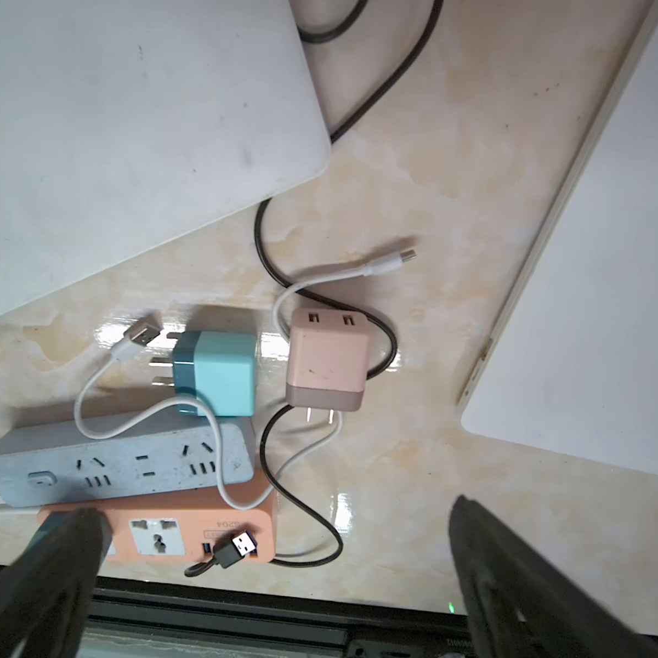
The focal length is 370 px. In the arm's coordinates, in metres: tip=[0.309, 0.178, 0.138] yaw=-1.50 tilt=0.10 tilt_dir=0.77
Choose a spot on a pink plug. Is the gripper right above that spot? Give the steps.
Pink plug: at (325, 357)
Where the gripper would land: (291, 343)
Gap right in the image ≈ 0.018 m
Gap up in the image ≈ -0.007 m
Image right, in the arm's axes = (cos(yaw), sin(yaw)) = (cos(-1.50), sin(-1.50)) = (0.071, -0.997)
Image up, in the arm's axes = (-sin(yaw), cos(yaw)) = (0.997, 0.071)
Move = gap right · image right + gap up · image up = 0.018 · (0.071, -0.997) + (-0.007) · (0.997, 0.071) = (-0.006, -0.018) m
New position = tip + move = (0.309, 0.178) + (-0.006, -0.018) = (0.303, 0.160) m
Distance to move = √((-0.006)² + (-0.018)²) = 0.019 m
Lined up (within 0.02 m)? 0.019 < 0.02, so yes
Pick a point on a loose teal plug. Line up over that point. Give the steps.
Loose teal plug: at (216, 373)
Where the gripper would land: (291, 343)
Gap right in the image ≈ -0.041 m
Gap up in the image ≈ -0.019 m
Image right, in the arm's axes = (cos(yaw), sin(yaw)) = (cos(-1.50), sin(-1.50)) = (0.071, -0.997)
Image up, in the arm's axes = (-sin(yaw), cos(yaw)) = (0.997, 0.071)
Move = gap right · image right + gap up · image up = -0.041 · (0.071, -0.997) + (-0.019) · (0.997, 0.071) = (-0.022, 0.040) m
New position = tip + move = (0.309, 0.178) + (-0.022, 0.040) = (0.287, 0.218) m
Distance to move = √((-0.022)² + 0.040²) = 0.046 m
Lined up already (within 0.02 m)? 0.046 ≥ 0.02, so no
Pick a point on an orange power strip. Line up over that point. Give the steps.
Orange power strip: at (192, 511)
Where the gripper would land: (291, 343)
Gap right in the image ≈ -0.061 m
Gap up in the image ≈ -0.114 m
Image right, in the arm's axes = (cos(yaw), sin(yaw)) = (cos(-1.50), sin(-1.50)) = (0.071, -0.997)
Image up, in the arm's axes = (-sin(yaw), cos(yaw)) = (0.997, 0.071)
Move = gap right · image right + gap up · image up = -0.061 · (0.071, -0.997) + (-0.114) · (0.997, 0.071) = (-0.118, 0.053) m
New position = tip + move = (0.309, 0.178) + (-0.118, 0.053) = (0.191, 0.231) m
Distance to move = √((-0.118)² + 0.053²) = 0.129 m
Lined up already (within 0.02 m)? 0.129 ≥ 0.02, so no
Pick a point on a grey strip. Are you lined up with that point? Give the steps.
Grey strip: at (125, 461)
Where the gripper would land: (291, 343)
Gap right in the image ≈ -0.102 m
Gap up in the image ≈ -0.080 m
Image right, in the arm's axes = (cos(yaw), sin(yaw)) = (cos(-1.50), sin(-1.50)) = (0.071, -0.997)
Image up, in the arm's axes = (-sin(yaw), cos(yaw)) = (0.997, 0.071)
Move = gap right · image right + gap up · image up = -0.102 · (0.071, -0.997) + (-0.080) · (0.997, 0.071) = (-0.087, 0.096) m
New position = tip + move = (0.309, 0.178) + (-0.087, 0.096) = (0.222, 0.274) m
Distance to move = √((-0.087)² + 0.096²) = 0.130 m
Lined up (within 0.02 m)? 0.130 ≥ 0.02, so no
